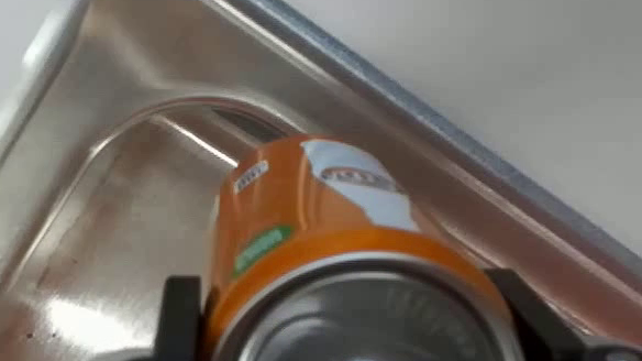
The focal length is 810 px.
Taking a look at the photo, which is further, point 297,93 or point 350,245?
point 297,93

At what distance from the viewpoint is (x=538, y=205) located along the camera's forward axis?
0.981 feet

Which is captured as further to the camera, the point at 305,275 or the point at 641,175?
the point at 641,175

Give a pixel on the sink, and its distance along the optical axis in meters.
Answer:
(131, 18), 0.247 meters

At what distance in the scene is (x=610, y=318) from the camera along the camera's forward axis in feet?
1.062

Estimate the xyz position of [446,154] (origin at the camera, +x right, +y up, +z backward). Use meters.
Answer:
(0.041, 0.008, -0.285)

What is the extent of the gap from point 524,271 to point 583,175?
0.039 m

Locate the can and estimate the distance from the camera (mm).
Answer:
(274, 206), 166 mm

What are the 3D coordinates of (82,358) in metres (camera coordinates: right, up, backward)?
(-0.088, -0.066, -0.287)

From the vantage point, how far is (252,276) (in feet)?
0.463

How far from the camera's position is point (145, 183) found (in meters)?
0.268

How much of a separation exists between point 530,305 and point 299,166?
5.8cm

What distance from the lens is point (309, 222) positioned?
0.499 feet

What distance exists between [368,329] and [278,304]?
17 millimetres

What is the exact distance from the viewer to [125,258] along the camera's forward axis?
277mm

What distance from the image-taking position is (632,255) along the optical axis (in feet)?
1.047

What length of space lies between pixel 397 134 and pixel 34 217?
0.125 meters

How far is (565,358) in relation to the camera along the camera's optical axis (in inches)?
5.39
